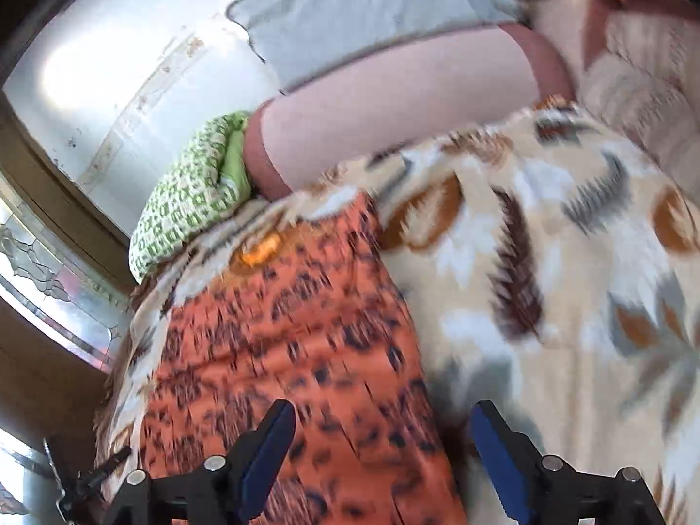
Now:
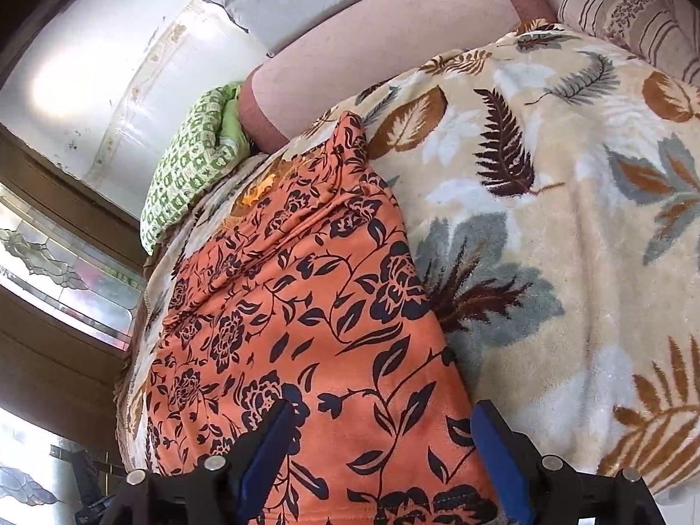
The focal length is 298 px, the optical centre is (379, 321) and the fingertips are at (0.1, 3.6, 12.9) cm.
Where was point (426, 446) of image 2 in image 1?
out of view
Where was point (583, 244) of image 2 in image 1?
[573, 404]
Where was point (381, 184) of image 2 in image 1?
[397, 297]
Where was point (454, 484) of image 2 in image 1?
out of view
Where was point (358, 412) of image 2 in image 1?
[376, 519]
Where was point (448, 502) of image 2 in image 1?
out of view
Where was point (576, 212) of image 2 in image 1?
[572, 373]
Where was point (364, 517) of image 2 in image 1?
out of view
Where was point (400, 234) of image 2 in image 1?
[417, 368]
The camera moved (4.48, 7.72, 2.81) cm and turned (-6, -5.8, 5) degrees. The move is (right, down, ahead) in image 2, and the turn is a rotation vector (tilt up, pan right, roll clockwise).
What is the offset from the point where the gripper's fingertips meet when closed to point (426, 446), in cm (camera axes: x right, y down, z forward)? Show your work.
In image 1: out of view, so can't triangulate
Depth by eye ≈ 15.6 cm
Right of the camera ≈ 2.7 cm
Down from the camera ≈ 7.0 cm
From the fingertips = (right, down, depth) - fingertips = (2.7, 7.0, 15.6) - (0.1, 3.6, 12.9) = (2.6, 3.4, 2.7) cm
Would closing now pinch that exact spot? no
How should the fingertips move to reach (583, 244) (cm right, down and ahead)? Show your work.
In image 1: (573, 404)
Lens distortion: too large to triangulate
Depth by eye ≈ 14.4 cm
Right of the camera ≈ 12.3 cm
Down from the camera ≈ -4.7 cm
From the fingertips = (right, down, depth) - fingertips = (12.3, -4.7, 14.4) - (0.1, 3.6, 12.9) = (12.2, -8.3, 1.5) cm
Would closing now pinch that exact spot? no
